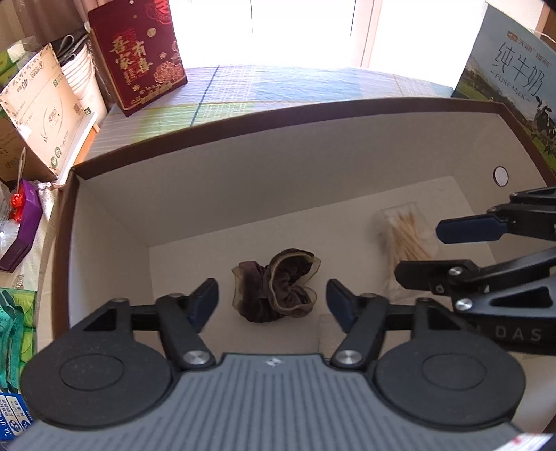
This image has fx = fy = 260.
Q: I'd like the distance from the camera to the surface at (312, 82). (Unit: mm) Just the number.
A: 341
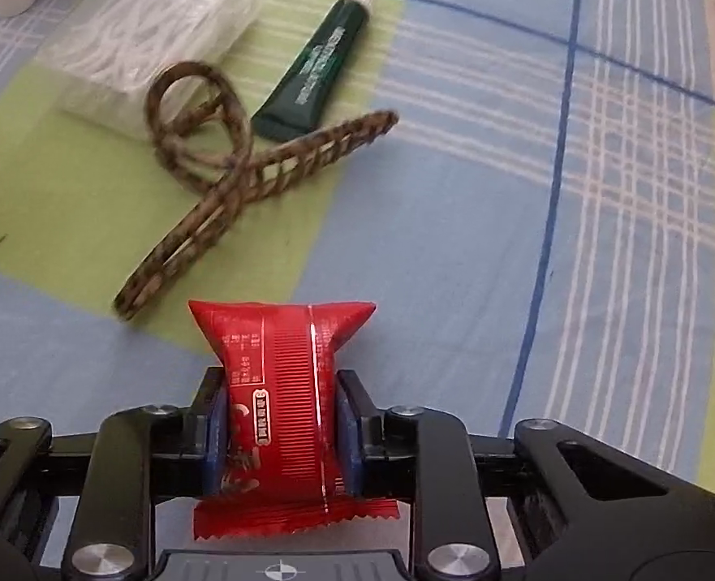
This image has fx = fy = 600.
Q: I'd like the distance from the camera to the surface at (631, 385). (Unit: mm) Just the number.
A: 188
